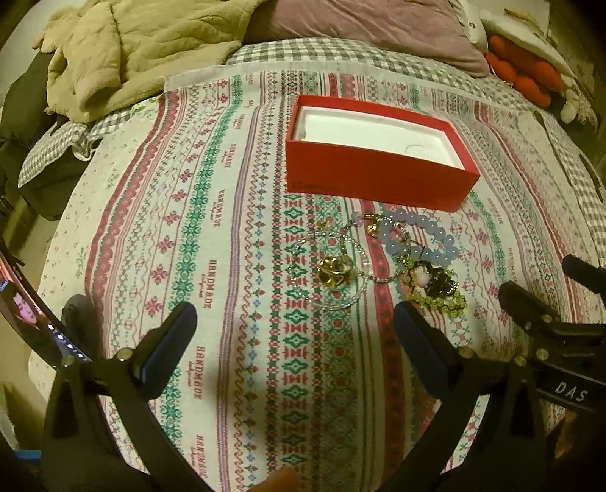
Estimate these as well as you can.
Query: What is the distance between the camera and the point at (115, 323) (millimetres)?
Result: About 163 millimetres
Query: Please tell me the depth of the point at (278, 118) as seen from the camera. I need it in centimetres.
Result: About 27.6 centimetres
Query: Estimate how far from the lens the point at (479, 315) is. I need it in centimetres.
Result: About 14.6 centimetres
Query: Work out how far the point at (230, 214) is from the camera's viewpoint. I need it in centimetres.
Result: About 20.2 centimetres
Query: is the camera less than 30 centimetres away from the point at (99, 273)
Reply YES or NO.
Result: YES
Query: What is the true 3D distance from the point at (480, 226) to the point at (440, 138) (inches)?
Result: About 4.3 inches
